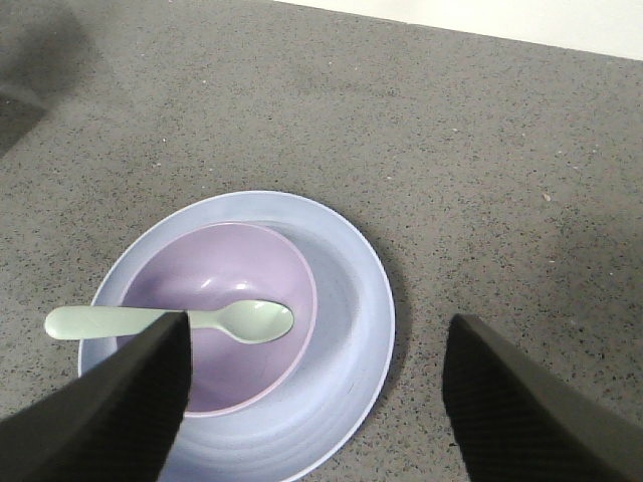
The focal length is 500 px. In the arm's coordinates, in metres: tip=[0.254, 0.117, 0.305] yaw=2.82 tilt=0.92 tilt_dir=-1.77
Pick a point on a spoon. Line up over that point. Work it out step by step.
Spoon: at (251, 320)
Where the gripper would land: (368, 457)
Error right in the image ≈ -0.080 m
Error up in the image ≈ 0.087 m
Image right, in the arm's axes = (cos(yaw), sin(yaw)) = (cos(2.82), sin(2.82)) = (-0.949, 0.316)
Image up, in the arm's axes = (-sin(yaw), cos(yaw)) = (-0.316, -0.949)
Move = error right × image right + error up × image up = -0.080 × (-0.949, 0.316) + 0.087 × (-0.316, -0.949) = (0.048, -0.108) m
Target = tip + move = (0.254, 0.117) + (0.048, -0.108) = (0.302, 0.009) m
Length of the move = √(0.048² + (-0.108)²) = 0.118 m
Lined up before moving (within 0.02 m)? 0.118 ≥ 0.02, so no
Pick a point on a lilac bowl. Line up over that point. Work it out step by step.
Lilac bowl: at (222, 263)
Where the gripper would land: (368, 457)
Error right in the image ≈ -0.105 m
Error up in the image ≈ 0.132 m
Image right, in the arm's axes = (cos(yaw), sin(yaw)) = (cos(2.82), sin(2.82)) = (-0.949, 0.316)
Image up, in the arm's axes = (-sin(yaw), cos(yaw)) = (-0.316, -0.949)
Move = error right × image right + error up × image up = -0.105 × (-0.949, 0.316) + 0.132 × (-0.316, -0.949) = (0.058, -0.158) m
Target = tip + move = (0.254, 0.117) + (0.058, -0.158) = (0.312, -0.041) m
Length of the move = √(0.058² + (-0.158)²) = 0.168 m
Lined up before moving (within 0.02 m)? 0.168 ≥ 0.02, so no
